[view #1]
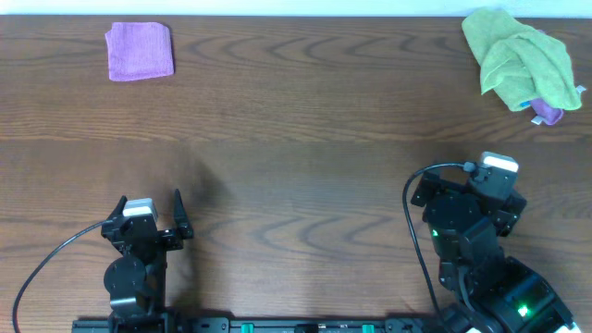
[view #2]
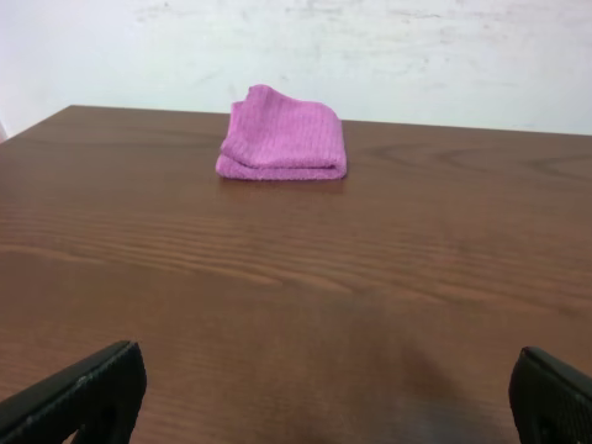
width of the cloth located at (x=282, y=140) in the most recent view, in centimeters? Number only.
14
